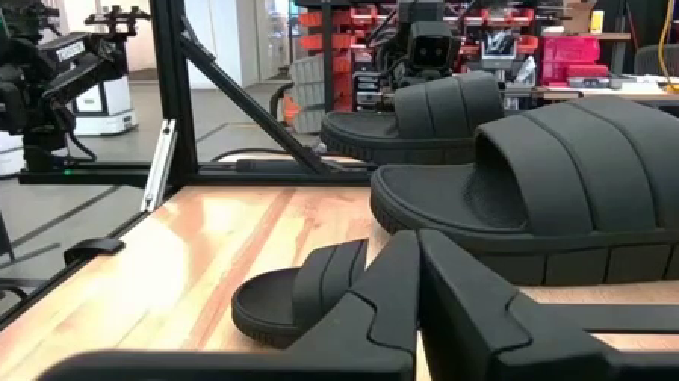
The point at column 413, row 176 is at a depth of 25.0cm.
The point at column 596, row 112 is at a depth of 20.8cm.
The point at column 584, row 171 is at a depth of 18.3cm.
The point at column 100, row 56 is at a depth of 77.1cm.
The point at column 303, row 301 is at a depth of 38.2cm.
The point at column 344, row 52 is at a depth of 242.6cm.
